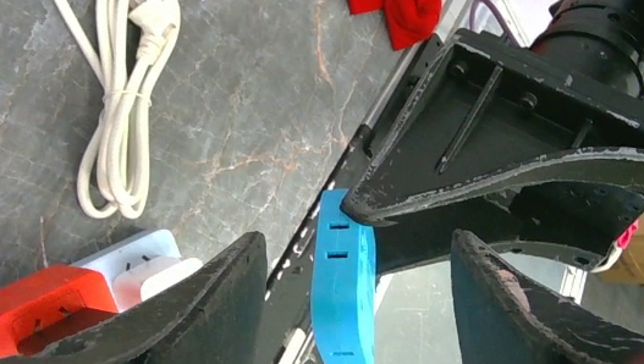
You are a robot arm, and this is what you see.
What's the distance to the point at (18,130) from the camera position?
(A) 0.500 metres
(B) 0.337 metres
B

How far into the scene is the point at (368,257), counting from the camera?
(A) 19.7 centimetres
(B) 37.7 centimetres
A

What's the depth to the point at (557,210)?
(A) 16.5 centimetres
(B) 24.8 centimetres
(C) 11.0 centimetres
B

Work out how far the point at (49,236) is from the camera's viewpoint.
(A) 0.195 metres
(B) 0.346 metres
B

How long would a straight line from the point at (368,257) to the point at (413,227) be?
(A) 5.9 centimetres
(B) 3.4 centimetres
A

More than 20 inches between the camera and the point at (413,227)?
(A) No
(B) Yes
A

